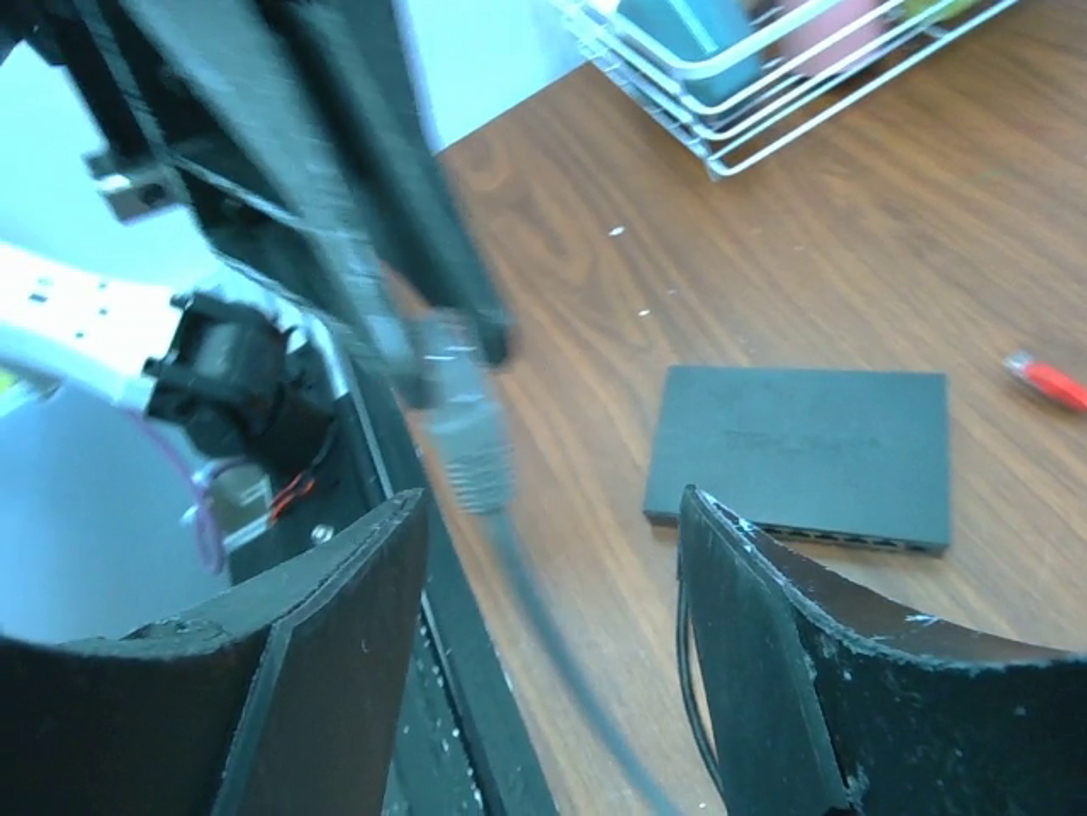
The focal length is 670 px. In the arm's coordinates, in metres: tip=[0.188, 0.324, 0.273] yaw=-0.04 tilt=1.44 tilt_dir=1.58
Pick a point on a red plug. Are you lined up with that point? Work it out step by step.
Red plug: pixel (1043, 378)
Going straight down, the gripper lands at: (708, 694)
Error right in the image ≈ 0.199 m
Error up in the image ≈ 0.145 m
Image right, in the arm's axes = (cos(yaw), sin(yaw)) = (cos(-0.04), sin(-0.04)) = (0.999, -0.040)
Image up, in the arm's axes = (-sin(yaw), cos(yaw)) = (0.040, 0.999)
Move = error right × image right + error up × image up = 0.199 × (0.999, -0.040) + 0.145 × (0.040, 0.999) = (0.205, 0.137) m
New position = tip + move = (0.188, 0.324) + (0.205, 0.137) = (0.393, 0.461) m
Distance to move = √(0.205² + 0.137²) = 0.247 m
Lined up (within 0.02 m)? 0.247 ≥ 0.02, so no
